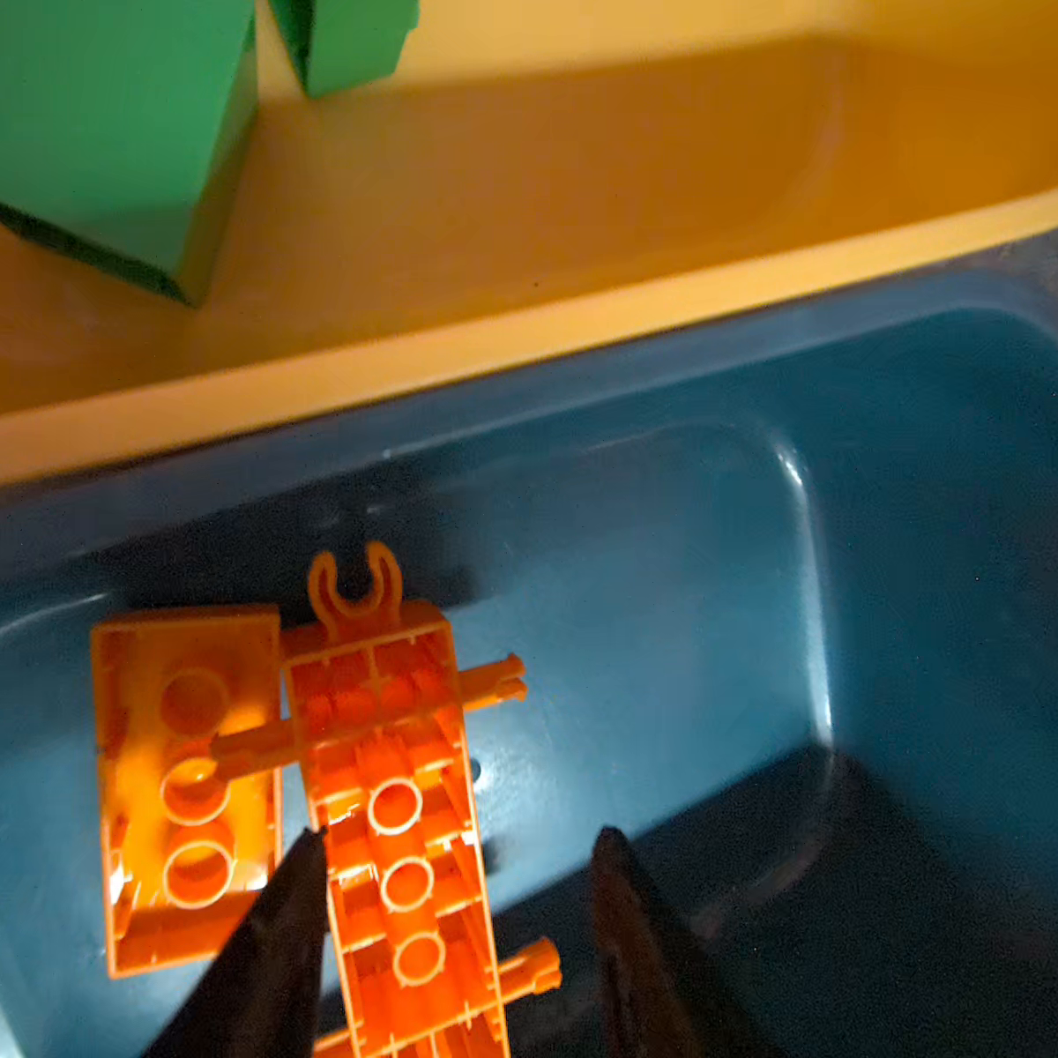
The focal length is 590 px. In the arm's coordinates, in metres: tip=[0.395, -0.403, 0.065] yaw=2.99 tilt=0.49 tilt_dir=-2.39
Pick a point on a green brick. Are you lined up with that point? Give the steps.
Green brick: at (92, 122)
Spot straight below the gripper: (423, 789)
Gap right in the picture ≈ -0.048 m
Gap up in the picture ≈ 0.102 m
Picture right, in the arm's axes = (cos(yaw), sin(yaw)) = (cos(2.99), sin(2.99)) = (-0.989, 0.151)
Picture up, in the arm's axes = (-sin(yaw), cos(yaw)) = (-0.151, -0.989)
Move = gap right · picture right + gap up · picture up = -0.048 · (-0.989, 0.151) + 0.102 · (-0.151, -0.989) = (0.032, -0.108) m
New position = tip + move = (0.395, -0.403) + (0.032, -0.108) = (0.427, -0.511) m
Length of the move = √(0.032² + (-0.108)²) = 0.113 m
Lined up (within 0.02 m)? 0.113 ≥ 0.02, so no
